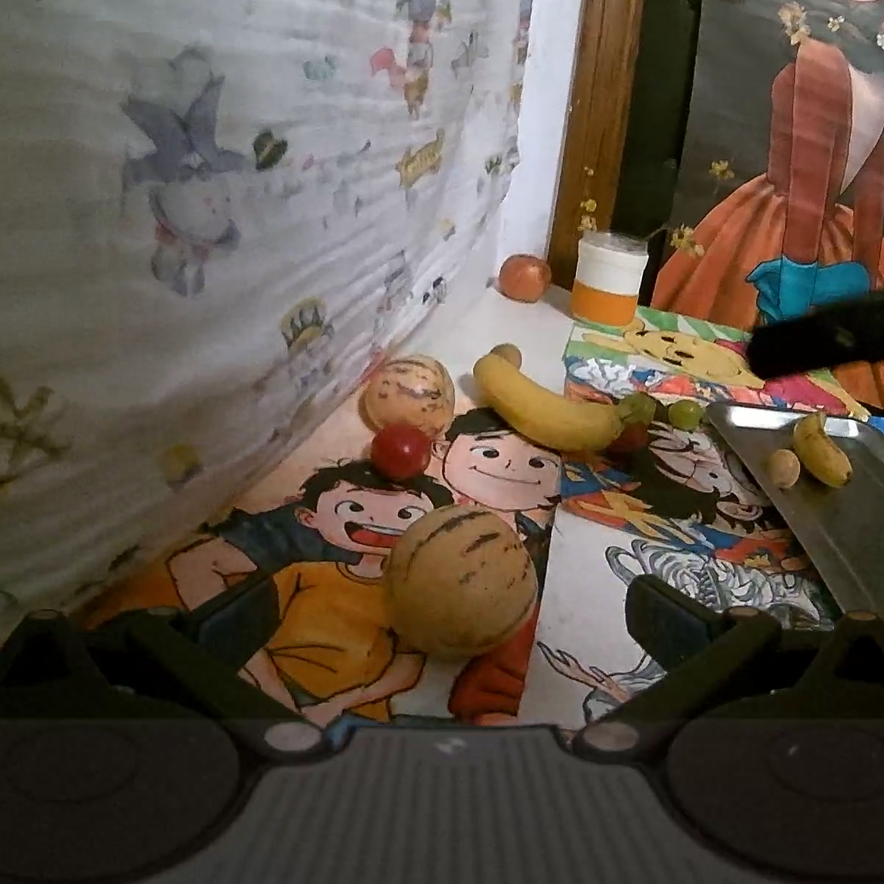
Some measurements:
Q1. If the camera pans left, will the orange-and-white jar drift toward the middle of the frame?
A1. no

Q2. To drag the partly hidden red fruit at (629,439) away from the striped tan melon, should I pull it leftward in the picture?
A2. no

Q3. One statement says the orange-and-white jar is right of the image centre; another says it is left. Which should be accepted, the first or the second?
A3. the first

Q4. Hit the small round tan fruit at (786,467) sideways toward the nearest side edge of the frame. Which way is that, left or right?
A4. right

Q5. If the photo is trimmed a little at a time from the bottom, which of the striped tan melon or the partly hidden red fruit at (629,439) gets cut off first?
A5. the striped tan melon

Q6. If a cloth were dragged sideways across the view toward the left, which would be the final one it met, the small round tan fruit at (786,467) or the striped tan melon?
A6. the striped tan melon

